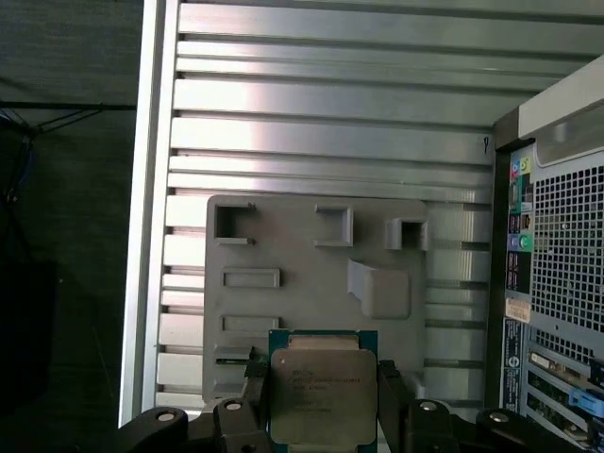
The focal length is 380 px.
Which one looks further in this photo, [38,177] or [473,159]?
[38,177]

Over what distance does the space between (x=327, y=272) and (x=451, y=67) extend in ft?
0.803

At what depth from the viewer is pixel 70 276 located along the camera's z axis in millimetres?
1219

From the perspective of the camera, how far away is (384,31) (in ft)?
1.254

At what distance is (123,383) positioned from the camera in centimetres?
37.5

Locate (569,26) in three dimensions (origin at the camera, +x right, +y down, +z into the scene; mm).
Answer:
(277, -210, 382)

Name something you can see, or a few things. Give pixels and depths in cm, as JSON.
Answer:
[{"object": "cpu", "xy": [323, 388], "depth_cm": 14.9}]

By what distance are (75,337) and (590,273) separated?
4.513 feet

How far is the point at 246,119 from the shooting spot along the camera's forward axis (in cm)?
38.2

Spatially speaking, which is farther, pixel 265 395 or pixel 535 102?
pixel 535 102

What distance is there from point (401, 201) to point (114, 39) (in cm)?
130.6

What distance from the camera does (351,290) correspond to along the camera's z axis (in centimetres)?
36.3

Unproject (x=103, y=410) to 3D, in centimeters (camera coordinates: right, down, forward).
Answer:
(-64.4, 58.8, 121.2)

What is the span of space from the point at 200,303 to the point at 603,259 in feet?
1.090

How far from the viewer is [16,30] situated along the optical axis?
126.4 centimetres

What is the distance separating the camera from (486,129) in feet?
1.251

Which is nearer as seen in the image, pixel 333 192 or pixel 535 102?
pixel 535 102

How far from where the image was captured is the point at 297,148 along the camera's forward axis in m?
0.380
